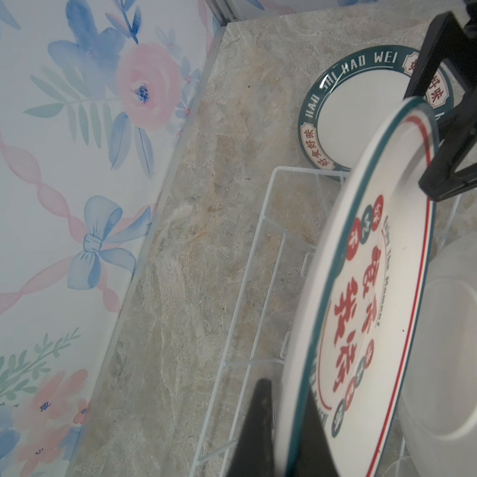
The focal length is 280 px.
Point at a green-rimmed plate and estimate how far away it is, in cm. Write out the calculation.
Pixel: (349, 107)
Opposite edges: (309, 160), (391, 45)
Size in pixels = sqrt((391 - 309)^2 + (160 - 45)^2) = 141 px
Real size ≈ 19.1 cm
Distance = focal length * real size / size in pixels = 280 * 19.1 / 141 = 37.9 cm
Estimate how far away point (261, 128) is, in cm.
47.8
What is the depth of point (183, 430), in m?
0.40
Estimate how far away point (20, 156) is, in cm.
35.7
